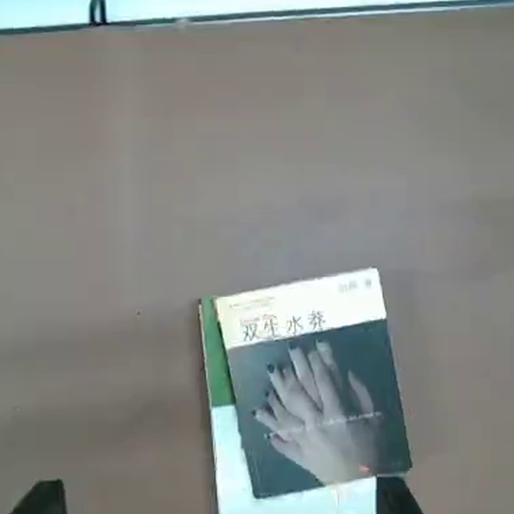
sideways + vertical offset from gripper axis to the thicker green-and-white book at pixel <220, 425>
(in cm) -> It's 2.7 cm to the left and 12.1 cm down in the gripper's frame.
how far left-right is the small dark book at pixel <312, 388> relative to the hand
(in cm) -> It comes to 6.6 cm to the right.
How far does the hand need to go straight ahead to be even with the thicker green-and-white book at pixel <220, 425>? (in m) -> About 0.373 m, forward only.
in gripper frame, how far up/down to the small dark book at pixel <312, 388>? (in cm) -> For the arm to point straight at the small dark book at pixel <312, 388>, its up/down shift in the tool frame is 8.1 cm down.
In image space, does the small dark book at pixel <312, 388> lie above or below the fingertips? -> In the image, the small dark book at pixel <312, 388> is above the fingertips.
